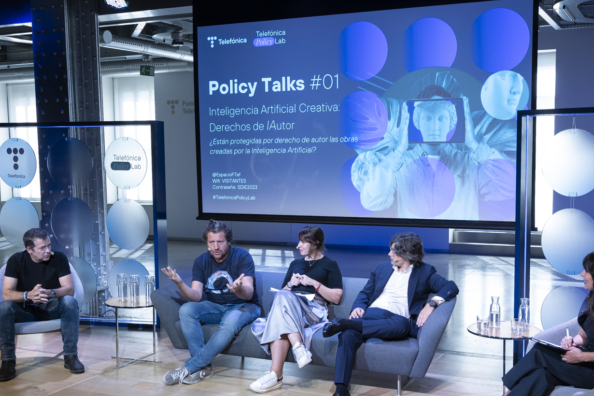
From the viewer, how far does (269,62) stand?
6.30 m

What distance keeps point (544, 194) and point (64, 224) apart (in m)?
7.91

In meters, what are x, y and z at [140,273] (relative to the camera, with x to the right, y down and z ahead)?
(-1.40, 0.68, 5.92)

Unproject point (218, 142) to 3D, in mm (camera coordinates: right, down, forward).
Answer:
(-776, -544, 6563)

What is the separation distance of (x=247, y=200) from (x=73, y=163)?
168 centimetres

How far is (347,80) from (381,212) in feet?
4.06

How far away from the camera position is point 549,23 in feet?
31.6

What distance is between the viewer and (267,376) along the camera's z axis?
14.2 ft

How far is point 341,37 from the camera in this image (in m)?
6.01

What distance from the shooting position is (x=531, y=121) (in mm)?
4505

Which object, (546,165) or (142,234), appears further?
(142,234)

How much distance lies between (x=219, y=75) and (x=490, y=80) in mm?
2658

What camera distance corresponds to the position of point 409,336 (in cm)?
424

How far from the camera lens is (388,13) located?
19.1 feet

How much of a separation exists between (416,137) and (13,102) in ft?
40.3

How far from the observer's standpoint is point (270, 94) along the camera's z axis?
6270 mm

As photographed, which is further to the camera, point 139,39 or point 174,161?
point 174,161

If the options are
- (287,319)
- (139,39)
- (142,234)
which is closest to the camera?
(287,319)

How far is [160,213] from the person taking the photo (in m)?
5.64

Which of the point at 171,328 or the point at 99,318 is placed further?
the point at 99,318

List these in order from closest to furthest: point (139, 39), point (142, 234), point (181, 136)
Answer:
point (142, 234) < point (139, 39) < point (181, 136)

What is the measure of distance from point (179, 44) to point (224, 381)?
25.9 ft

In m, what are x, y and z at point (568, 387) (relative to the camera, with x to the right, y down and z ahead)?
(1.45, 1.01, 3.31)
